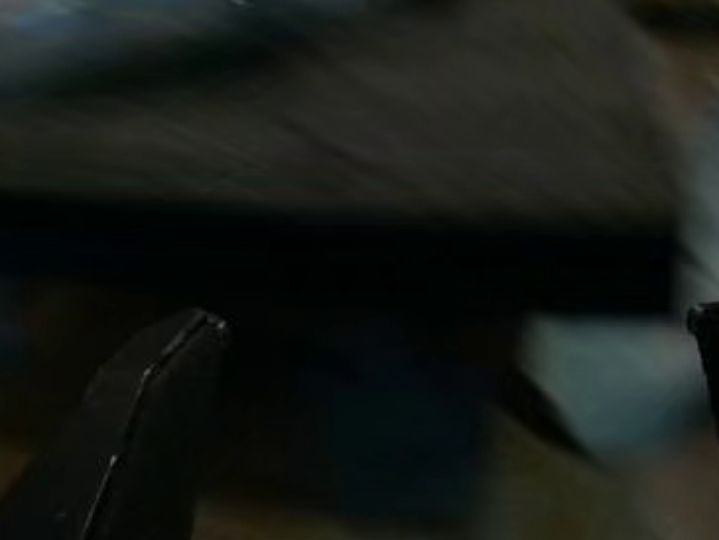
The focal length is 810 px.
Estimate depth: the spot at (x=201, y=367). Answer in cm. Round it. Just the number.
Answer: 10
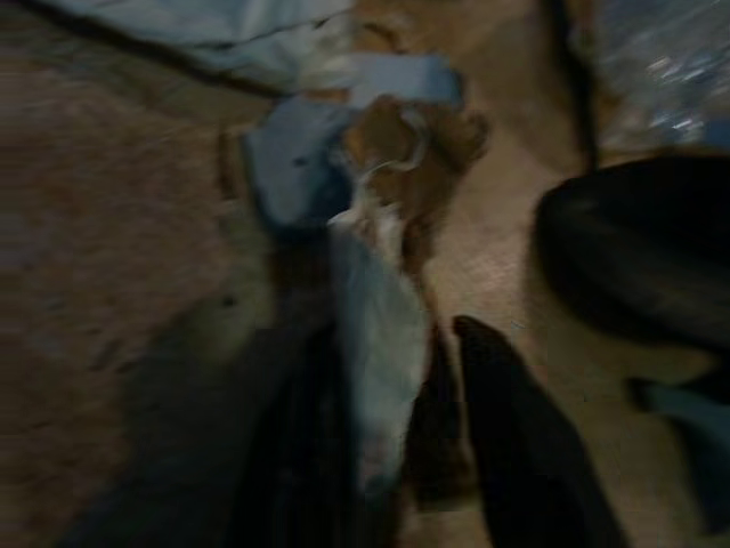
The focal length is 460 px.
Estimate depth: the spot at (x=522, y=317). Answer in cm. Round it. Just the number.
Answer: 13
